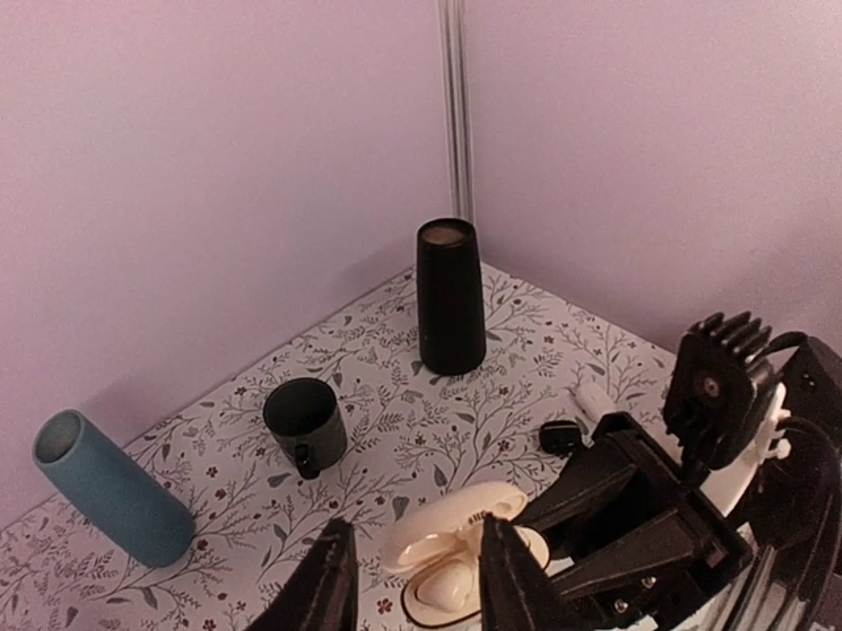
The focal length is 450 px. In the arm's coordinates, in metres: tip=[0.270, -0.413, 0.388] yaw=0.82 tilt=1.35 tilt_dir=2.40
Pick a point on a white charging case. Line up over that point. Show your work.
White charging case: at (430, 546)
Spot straight below the gripper: (426, 590)
Gap right in the image: about 0.002 m
Gap up in the image: about 0.014 m
Image right, in the arm's axes = (cos(yaw), sin(yaw)) = (cos(0.82), sin(0.82)) = (0.682, 0.731)
Image up, in the arm's axes = (-sin(yaw), cos(yaw)) = (-0.731, 0.682)
Move = gap right * image right + gap up * image up = 0.002 * (0.682, 0.731) + 0.014 * (-0.731, 0.682) = (-0.009, 0.011) m
New position = tip + move = (0.270, -0.413) + (-0.009, 0.011) = (0.261, -0.402) m
Distance to move = sqrt((-0.009)^2 + 0.011^2) = 0.014 m
Already lined up (within 0.02 m)? 0.014 < 0.02, so yes
